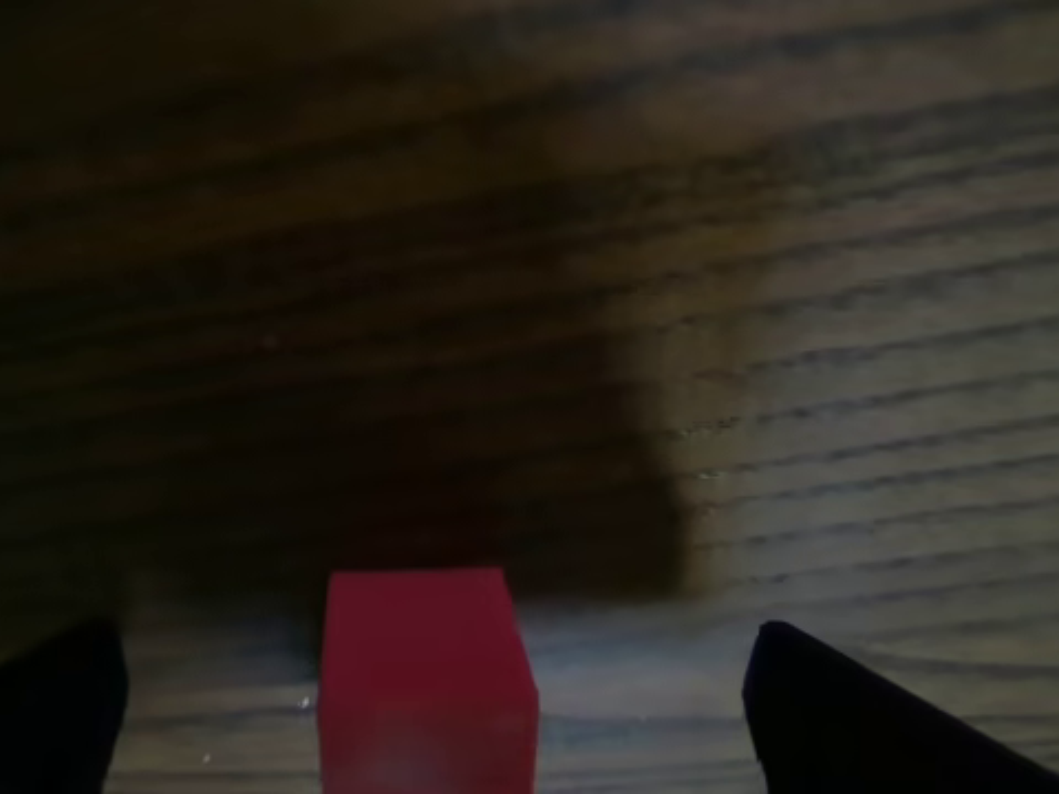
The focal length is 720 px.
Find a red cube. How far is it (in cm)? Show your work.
Location: (429, 698)
Edges: (323, 681), (532, 681)
Size in the image = 532 - 323 = 209 px
Real size ≈ 2.3 cm
Depth = focal length * real size / size in the image = 720 * 2.3 / 209 = 7.9 cm
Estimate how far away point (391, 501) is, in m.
0.101
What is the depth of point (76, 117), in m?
0.081
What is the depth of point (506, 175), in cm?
8.6
